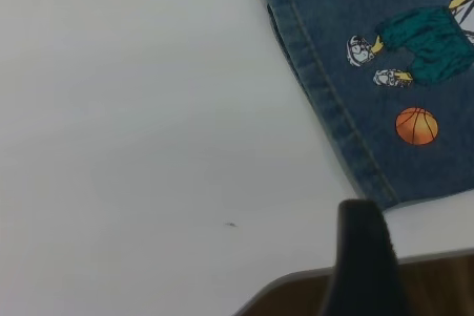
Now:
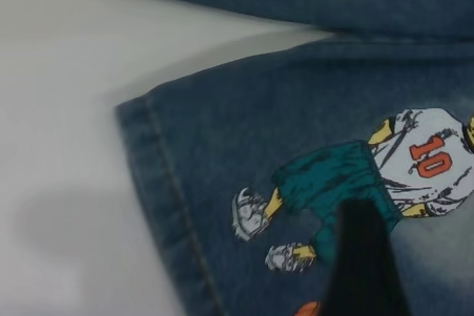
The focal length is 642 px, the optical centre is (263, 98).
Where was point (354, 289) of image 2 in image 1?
on the gripper
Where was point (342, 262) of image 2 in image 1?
on the gripper
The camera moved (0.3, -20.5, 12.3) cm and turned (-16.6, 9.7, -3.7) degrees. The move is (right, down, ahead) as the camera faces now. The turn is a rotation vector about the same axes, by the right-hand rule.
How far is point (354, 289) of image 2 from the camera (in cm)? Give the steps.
Match in image 1: it moves with the camera, so can't triangulate
Depth ≈ 9.4 cm
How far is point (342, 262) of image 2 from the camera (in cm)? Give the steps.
Match in image 1: it moves with the camera, so can't triangulate
Depth ≈ 10.2 cm
